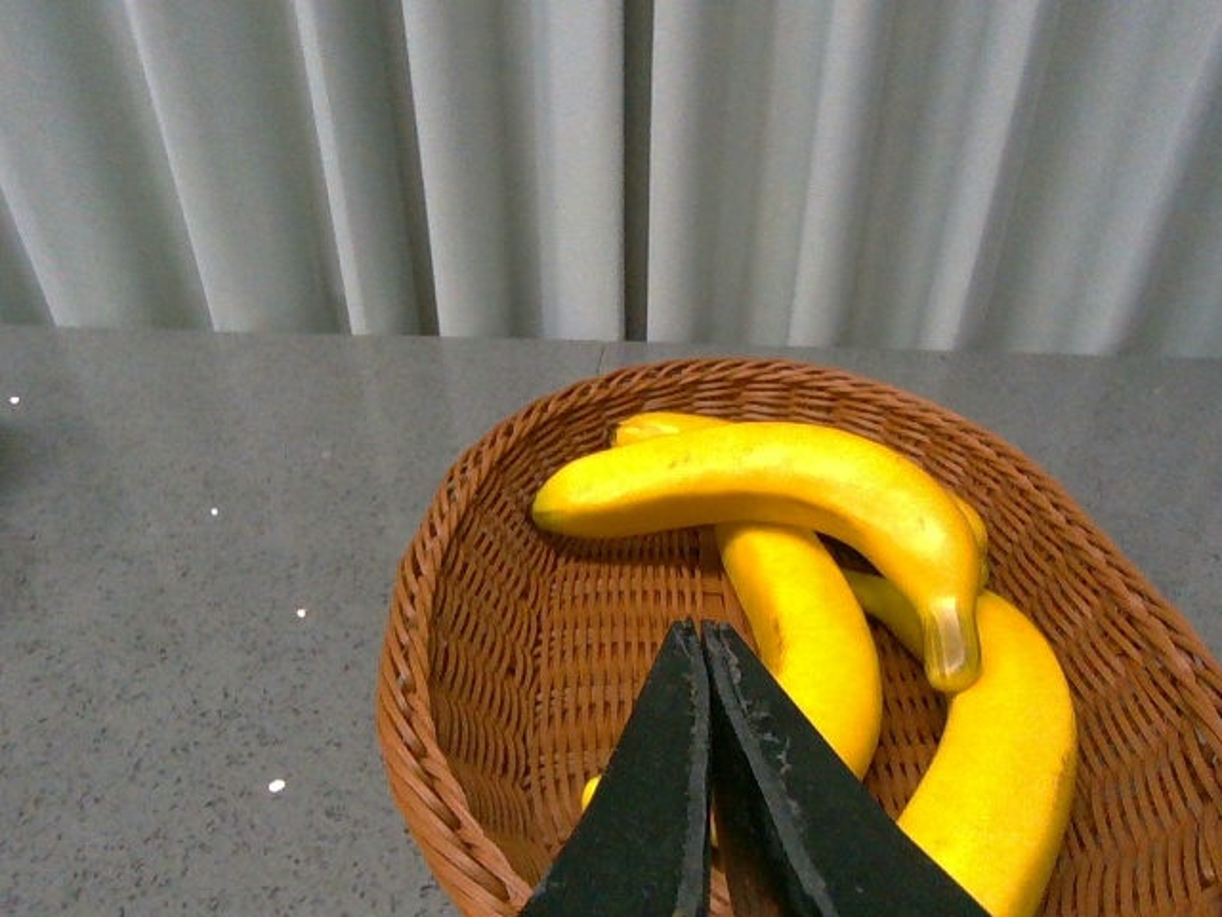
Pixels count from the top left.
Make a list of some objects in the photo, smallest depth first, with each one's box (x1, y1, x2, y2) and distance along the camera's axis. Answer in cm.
1. yellow banana: [846, 571, 1077, 917], 21.0 cm
2. yellow banana: [716, 523, 882, 778], 26.9 cm
3. yellow banana: [533, 422, 981, 692], 29.0 cm
4. brown wicker basket: [376, 359, 1222, 917], 29.5 cm
5. yellow banana: [611, 411, 987, 554], 38.3 cm
6. white curtain: [0, 0, 1222, 355], 56.3 cm

